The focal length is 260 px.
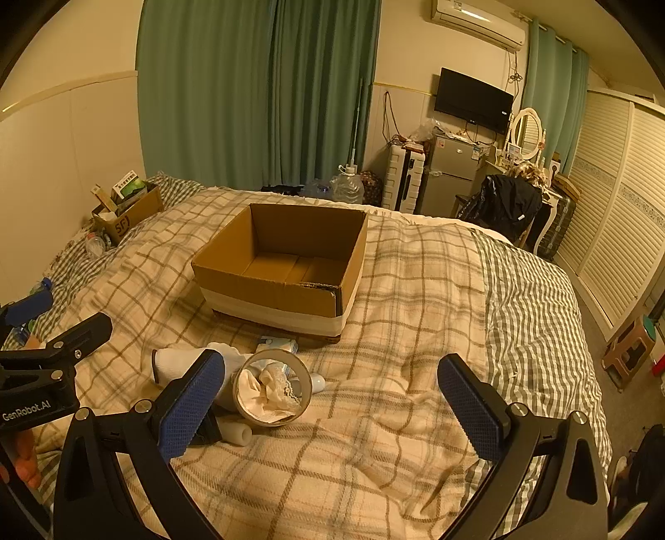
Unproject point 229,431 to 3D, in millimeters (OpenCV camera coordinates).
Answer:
(-107, 160, 218)

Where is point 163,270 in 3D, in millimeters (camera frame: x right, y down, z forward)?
(-328, -16, 422)

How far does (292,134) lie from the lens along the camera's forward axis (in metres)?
2.137

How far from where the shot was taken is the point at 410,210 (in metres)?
2.010

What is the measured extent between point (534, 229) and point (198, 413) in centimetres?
271.5

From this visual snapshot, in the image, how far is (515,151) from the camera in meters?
1.670

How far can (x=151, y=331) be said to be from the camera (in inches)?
13.70

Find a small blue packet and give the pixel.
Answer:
(277, 344)

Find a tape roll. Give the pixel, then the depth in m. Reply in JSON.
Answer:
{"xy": [272, 386], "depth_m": 0.241}

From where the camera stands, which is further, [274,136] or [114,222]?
[274,136]

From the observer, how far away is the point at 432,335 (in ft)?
1.189

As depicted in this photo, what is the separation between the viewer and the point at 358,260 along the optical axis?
1.174ft

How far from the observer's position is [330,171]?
2318mm

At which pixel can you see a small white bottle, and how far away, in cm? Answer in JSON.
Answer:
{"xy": [236, 434], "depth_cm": 21.4}

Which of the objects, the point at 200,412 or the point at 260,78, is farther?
the point at 260,78

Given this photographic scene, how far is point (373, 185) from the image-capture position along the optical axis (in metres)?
2.037

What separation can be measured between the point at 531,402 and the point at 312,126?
243.7 centimetres

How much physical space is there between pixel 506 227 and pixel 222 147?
1858mm

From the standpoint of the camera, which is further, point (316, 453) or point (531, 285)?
point (531, 285)

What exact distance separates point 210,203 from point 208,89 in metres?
1.123
